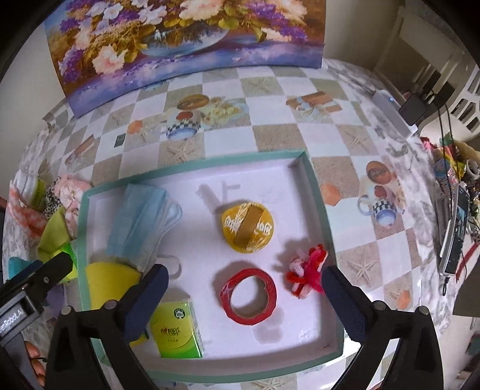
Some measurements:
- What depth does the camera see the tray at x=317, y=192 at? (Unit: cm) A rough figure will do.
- 18 cm
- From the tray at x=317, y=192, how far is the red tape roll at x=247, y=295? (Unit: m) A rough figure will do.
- 0.13 m
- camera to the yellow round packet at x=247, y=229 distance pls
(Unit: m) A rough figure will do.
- 0.17 m
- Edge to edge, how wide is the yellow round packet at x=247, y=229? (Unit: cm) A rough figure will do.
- 5 cm
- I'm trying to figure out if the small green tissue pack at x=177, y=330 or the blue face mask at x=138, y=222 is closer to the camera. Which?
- The small green tissue pack
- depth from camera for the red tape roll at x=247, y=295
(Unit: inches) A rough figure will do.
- 7 in
